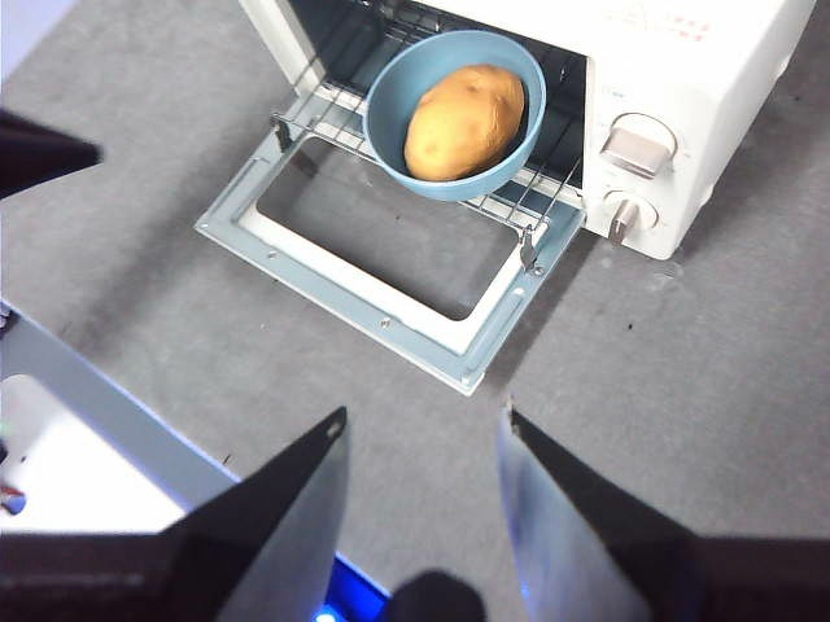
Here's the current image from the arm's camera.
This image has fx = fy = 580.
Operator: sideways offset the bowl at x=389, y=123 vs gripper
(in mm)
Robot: 25 millimeters to the left.
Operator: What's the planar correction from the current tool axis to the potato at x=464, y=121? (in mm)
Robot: 26 millimeters to the right, then 49 millimeters up.
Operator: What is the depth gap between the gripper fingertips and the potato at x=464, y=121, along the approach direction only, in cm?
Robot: Roughly 27.7 centimeters.
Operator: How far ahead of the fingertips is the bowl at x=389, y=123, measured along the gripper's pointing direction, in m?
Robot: Roughly 0.320 meters.
